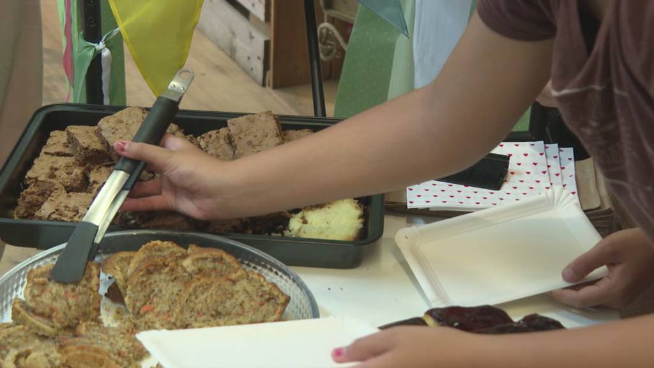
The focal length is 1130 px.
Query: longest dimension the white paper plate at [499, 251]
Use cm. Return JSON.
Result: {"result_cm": 19.0}
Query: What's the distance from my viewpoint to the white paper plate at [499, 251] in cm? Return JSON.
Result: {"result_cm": 114.4}
